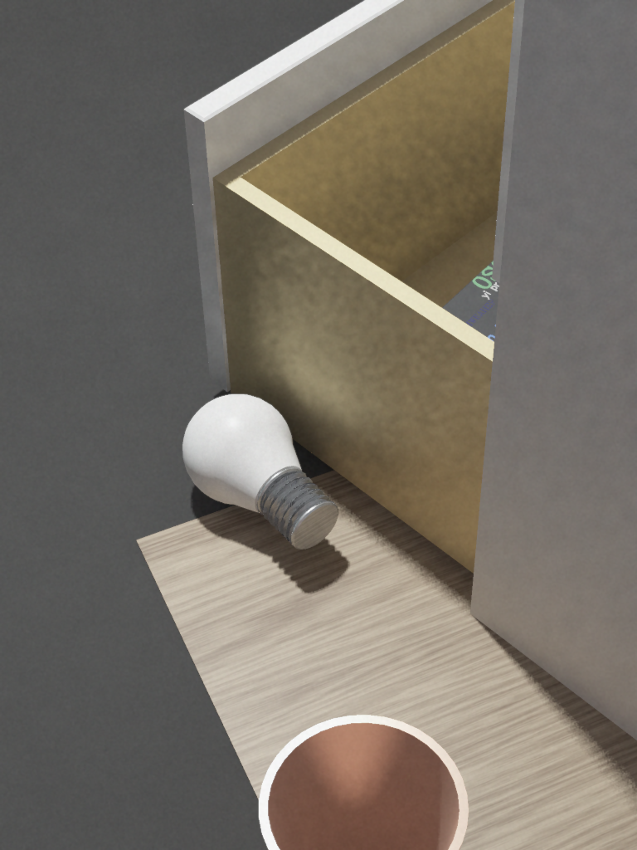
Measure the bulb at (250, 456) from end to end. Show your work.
Physical size ≈ 7.6 cm
Edge pixels: (190, 421), (338, 508)
Apparent size = √((338 - 190)² + (508 - 421)²) = 172 px
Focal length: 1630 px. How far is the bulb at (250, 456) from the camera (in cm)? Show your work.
Depth = focal length × physical size / apparent size = 1630 × 7.6 / 172 = 72.0 cm
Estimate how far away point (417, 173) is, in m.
0.77
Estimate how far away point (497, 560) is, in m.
0.65
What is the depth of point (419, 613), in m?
0.69
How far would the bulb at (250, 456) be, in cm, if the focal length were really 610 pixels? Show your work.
Depth = focal length × physical size / apparent size = 610 × 7.6 / 172 = 27.0 cm
